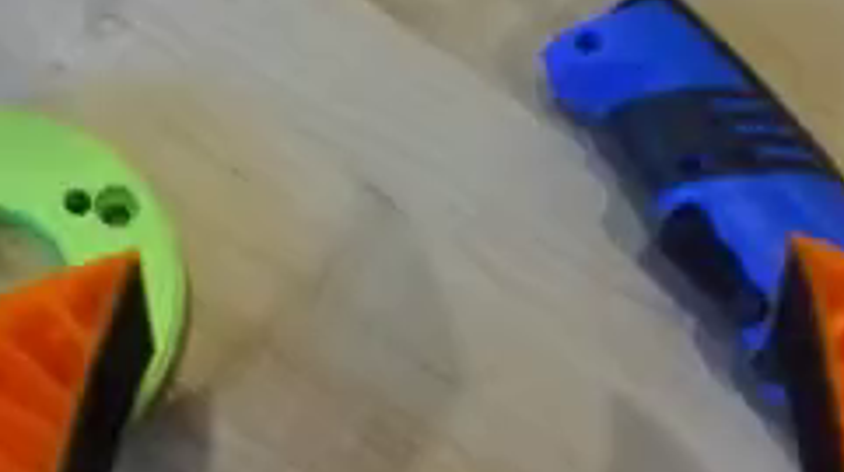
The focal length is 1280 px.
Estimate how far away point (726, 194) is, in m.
0.321
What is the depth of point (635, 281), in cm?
34.6
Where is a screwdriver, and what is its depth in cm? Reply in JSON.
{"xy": [733, 197], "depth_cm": 32.1}
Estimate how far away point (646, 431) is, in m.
0.336
